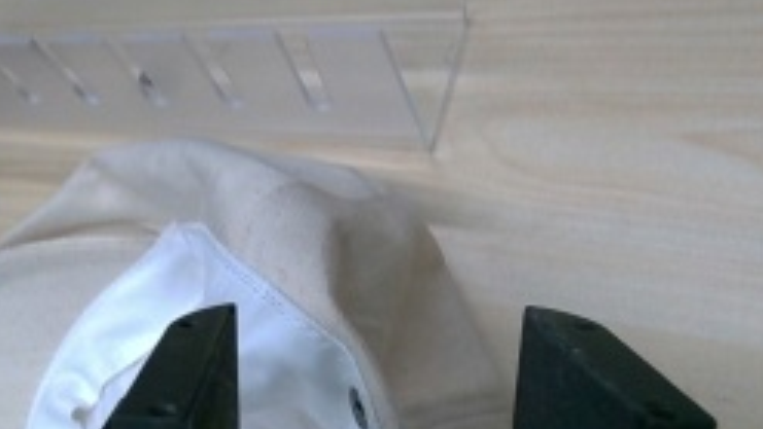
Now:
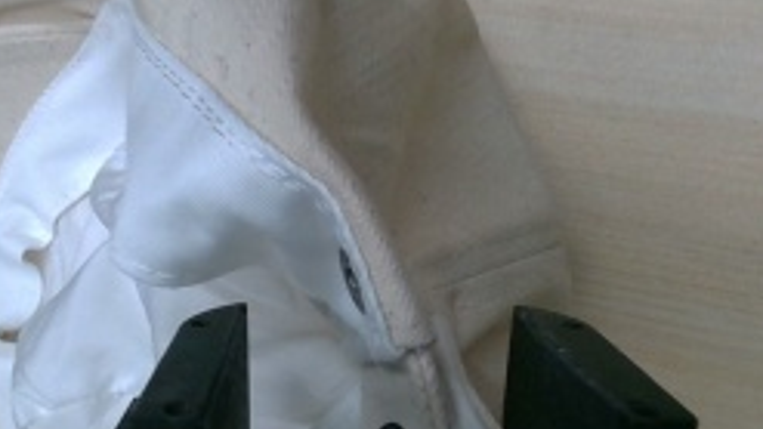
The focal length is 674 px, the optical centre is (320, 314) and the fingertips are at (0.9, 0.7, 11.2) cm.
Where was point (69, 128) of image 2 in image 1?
[126, 313]
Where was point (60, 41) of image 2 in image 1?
[130, 250]
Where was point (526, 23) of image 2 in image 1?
[478, 255]
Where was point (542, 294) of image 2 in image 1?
out of view
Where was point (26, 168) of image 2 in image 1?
[84, 343]
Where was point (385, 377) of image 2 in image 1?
out of view
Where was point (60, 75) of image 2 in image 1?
[124, 274]
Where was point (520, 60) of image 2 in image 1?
[474, 280]
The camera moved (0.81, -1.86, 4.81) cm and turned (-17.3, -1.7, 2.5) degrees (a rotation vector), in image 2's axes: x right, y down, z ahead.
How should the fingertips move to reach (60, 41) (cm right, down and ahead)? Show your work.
Same point in image 1: (130, 250)
Lens distortion: small
Without the rotation = (130, 250) rotated by (17.3, 1.7, -2.5) degrees = (130, 42)
Disparity in x = 130 - 60 = 70 px
Pixels from centre = 130 - 320 = -190 px
Depth = (focal length * move right - pixels from centre * move ahead) / disparity = (674 * 0.81 - (-190) * 4.81) / 70 = (545.94 - (-913.9)) / 70 = 1459.84 / 70 = 20.9 cm
Right of the camera = (x - centre x) * depth / focal length = (60 - 320) * 20.9 / 674 = -8.1 cm
Down from the camera = (y - centre y) * depth / focal length = (41 - 314) * 20.9 / 674 = -8.5 cm
Offset = (right, down, depth) - fingertips = (-8.1, -8.5, 20.9) - (0.9, 0.7, 11.2) = (-9.0, -9.2, 9.7) cm
Would the fingertips close on that exact spot? no
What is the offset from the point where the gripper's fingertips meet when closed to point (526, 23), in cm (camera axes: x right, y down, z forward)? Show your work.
Same point in image 1: (478, 255)
Lens distortion: small
Without the rotation = (478, 255) rotated by (17.3, 1.7, -2.5) degrees = (505, 28)
Disparity in x = 505 - 526 = -21 px
Pixels from centre = 505 - 320 = 185 px
Depth = (focal length * move right - pixels from centre * move ahead) / disparity = (674 * 0.81 - 185 * 4.81) / (-21) = (545.94 - 889.85) / (-21) = -343.91 / (-21) = 16.4 cm
Right of the camera = (x - centre x) * depth / focal length = (526 - 320) * 16.4 / 674 = 5.0 cm
Down from the camera = (y - centre y) * depth / focal length = (23 - 314) * 16.4 / 674 = -7.1 cm
Offset = (right, down, depth) - fingertips = (5.0, -7.1, 16.4) - (0.9, 0.7, 11.2) = (4.1, -7.8, 5.2) cm
Would the fingertips close on that exact spot? no
